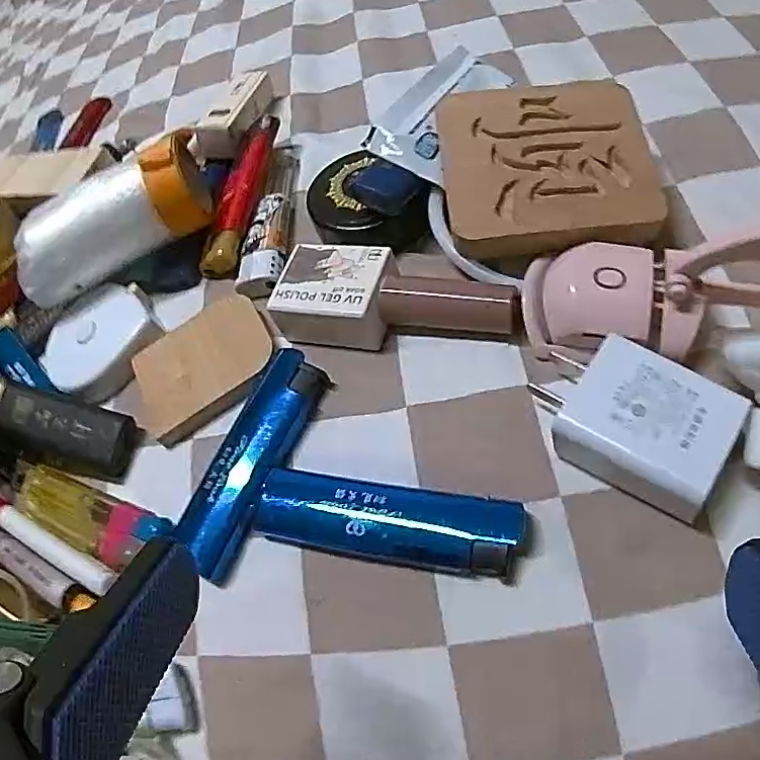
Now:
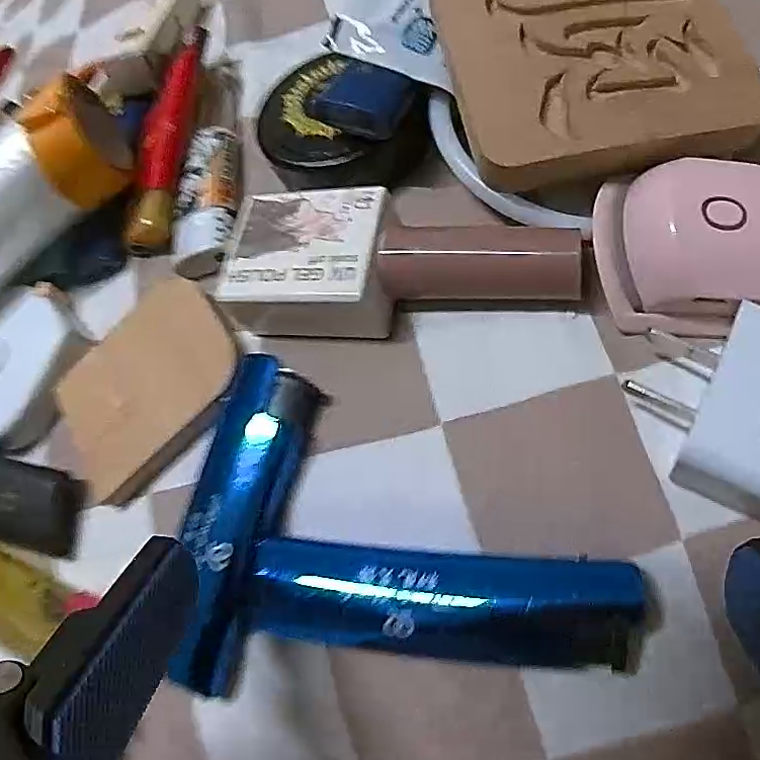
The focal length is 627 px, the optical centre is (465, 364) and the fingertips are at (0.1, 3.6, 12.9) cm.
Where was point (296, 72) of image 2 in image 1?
[339, 161]
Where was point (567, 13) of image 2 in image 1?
[527, 138]
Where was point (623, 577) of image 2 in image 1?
[512, 515]
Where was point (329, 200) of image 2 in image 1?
[351, 252]
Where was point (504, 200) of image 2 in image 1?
[467, 263]
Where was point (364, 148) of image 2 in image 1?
[380, 220]
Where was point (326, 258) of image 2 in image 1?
[344, 288]
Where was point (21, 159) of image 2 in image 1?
[135, 189]
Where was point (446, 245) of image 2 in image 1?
[425, 289]
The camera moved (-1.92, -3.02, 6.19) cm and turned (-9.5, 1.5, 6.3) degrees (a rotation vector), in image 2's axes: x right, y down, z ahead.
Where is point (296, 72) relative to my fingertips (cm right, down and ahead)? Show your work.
Same point in image 1: (339, 161)
Lens distortion: too large to triangulate
Estimated depth ≈ 16.7 cm
Right of the camera ≈ -5.0 cm
Down from the camera ≈ -8.7 cm
Offset = (right, down, depth) - fingertips = (-5.0, -8.7, 16.7) - (0.1, 3.6, 12.9) = (-5.1, -12.3, 3.8) cm
If I closed now, would that point be between the fingertips? no
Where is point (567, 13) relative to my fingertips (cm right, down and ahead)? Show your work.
Same point in image 1: (527, 138)
Lens distortion: too large to triangulate
Estimated depth ≈ 13.4 cm
Right of the camera ≈ 2.5 cm
Down from the camera ≈ -8.6 cm
Offset = (right, down, depth) - fingertips = (2.5, -8.6, 13.4) - (0.1, 3.6, 12.9) = (2.4, -12.2, 0.5) cm
If I closed now, would that point be between the fingertips? no
